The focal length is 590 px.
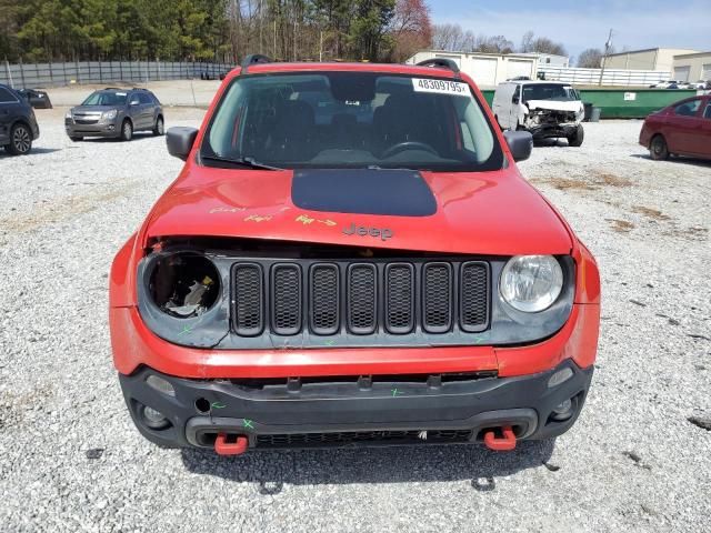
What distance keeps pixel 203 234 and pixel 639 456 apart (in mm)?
2384

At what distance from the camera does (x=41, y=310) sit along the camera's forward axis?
4.68 m

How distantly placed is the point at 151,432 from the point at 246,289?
71 centimetres

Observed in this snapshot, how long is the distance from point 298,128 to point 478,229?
1.61 m

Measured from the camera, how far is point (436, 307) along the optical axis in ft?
7.47

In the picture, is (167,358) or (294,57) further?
(294,57)

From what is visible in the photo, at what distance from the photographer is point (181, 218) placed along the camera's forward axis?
2.31 m

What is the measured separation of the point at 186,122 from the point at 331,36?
167 feet

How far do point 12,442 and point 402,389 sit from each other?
2078mm

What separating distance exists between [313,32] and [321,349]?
246ft

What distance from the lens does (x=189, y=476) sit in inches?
109

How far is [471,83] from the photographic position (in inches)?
158

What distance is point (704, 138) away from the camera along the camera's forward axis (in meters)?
14.2

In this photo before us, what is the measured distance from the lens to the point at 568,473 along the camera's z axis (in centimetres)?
284

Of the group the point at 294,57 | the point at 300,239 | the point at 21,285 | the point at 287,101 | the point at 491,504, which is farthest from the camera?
the point at 294,57

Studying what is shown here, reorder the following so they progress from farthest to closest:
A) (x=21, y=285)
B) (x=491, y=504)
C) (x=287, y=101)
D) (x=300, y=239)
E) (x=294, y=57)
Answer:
(x=294, y=57)
(x=21, y=285)
(x=287, y=101)
(x=491, y=504)
(x=300, y=239)

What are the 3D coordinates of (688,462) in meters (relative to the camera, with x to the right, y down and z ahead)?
(1.64, 0.97, 2.93)

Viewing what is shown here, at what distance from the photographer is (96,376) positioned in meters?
3.64

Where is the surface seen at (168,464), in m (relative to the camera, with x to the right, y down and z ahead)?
(-0.90, 0.95, 2.84)

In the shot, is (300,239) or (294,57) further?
(294,57)

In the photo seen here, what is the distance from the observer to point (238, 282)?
7.33 ft

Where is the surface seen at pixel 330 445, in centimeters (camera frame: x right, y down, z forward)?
(-10, 72, 237)

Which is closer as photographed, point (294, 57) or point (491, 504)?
point (491, 504)
